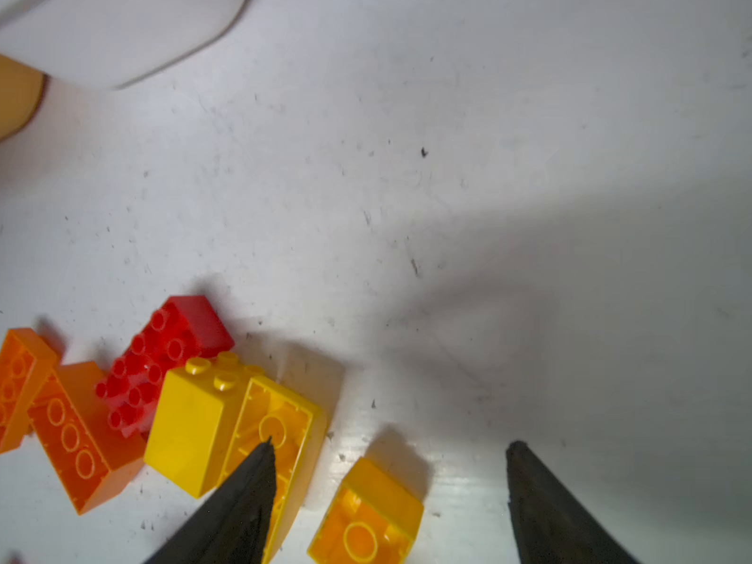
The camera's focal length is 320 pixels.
Operator: Determine the lateral and vertical displacement of the end effector required to align it with the small yellow brick at (366, 517) in the gripper frame. [m] No need to be exact. Number only. Positive means right and down.
Robot: [-0.01, 0.04]
Operator: Camera-to-small yellow brick at (366, 517) range? [m] No need to be exact. Number only.
Robot: 0.12
